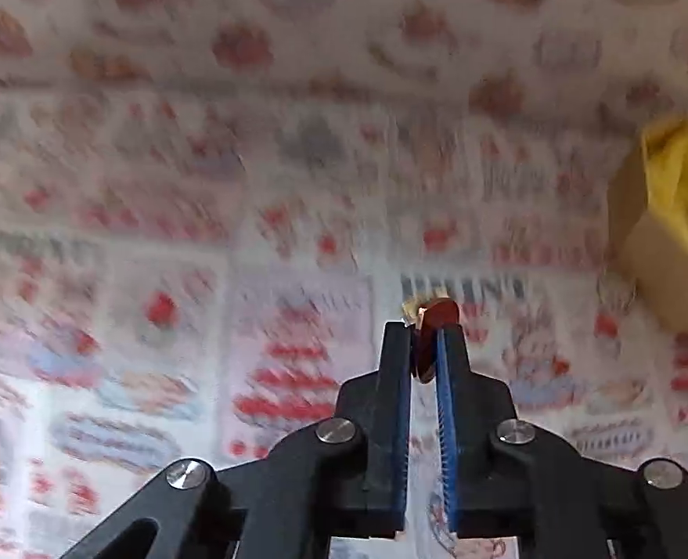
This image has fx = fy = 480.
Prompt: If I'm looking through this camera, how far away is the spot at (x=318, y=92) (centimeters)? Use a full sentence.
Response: The spot at (x=318, y=92) appears at a camera distance of 22.6 cm.

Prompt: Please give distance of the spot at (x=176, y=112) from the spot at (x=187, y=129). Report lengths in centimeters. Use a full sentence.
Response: Taking depth into account, the spot at (x=176, y=112) and the spot at (x=187, y=129) are 1.3 cm apart.

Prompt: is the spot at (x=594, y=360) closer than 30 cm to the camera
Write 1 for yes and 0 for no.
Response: 1

